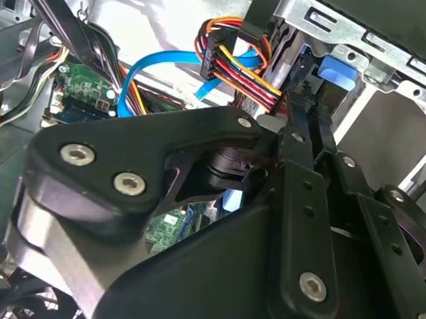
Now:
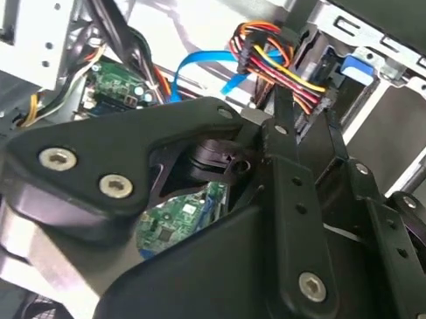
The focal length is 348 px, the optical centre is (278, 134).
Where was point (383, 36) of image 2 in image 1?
[365, 31]
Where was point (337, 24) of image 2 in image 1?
[309, 17]
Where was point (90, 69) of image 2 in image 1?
[57, 70]
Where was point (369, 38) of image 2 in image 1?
[348, 35]
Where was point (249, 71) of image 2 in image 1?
[215, 74]
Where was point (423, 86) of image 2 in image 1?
[416, 92]
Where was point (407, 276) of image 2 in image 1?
on the gripper
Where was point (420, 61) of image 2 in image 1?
[410, 62]
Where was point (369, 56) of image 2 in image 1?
[351, 56]
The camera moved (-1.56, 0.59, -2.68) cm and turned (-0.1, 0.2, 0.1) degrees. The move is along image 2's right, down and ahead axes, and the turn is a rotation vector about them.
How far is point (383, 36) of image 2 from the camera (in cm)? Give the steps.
Same point in image 1: (365, 31)
Lens distortion: small
Without the rotation = (365, 31) rotated by (0.1, -0.2, -0.1) degrees = (364, 30)
Shift in x = 364 - 383 = -19 px
Pixels from centre = 364 - 278 = 86 px
Depth = (focal length * move right - pixels from centre * move ahead) / shift = (348 * (-1.56) - 86 * (-2.68)) / (-19) = (-542.88 - (-230.48)) / (-19) = -312.4 / (-19) = 16.4 cm
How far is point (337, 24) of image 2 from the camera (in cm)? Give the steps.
Same point in image 1: (309, 17)
Lens distortion: small
Without the rotation = (309, 17) rotated by (0.1, -0.2, -0.1) degrees = (308, 16)
Shift in x = 308 - 337 = -29 px
Pixels from centre = 308 - 278 = 30 px
Depth = (focal length * move right - pixels from centre * move ahead) / shift = (348 * (-1.56) - 30 * (-2.68)) / (-29) = (-542.88 - (-80.4)) / (-29) = -462.48 / (-29) = 15.9 cm
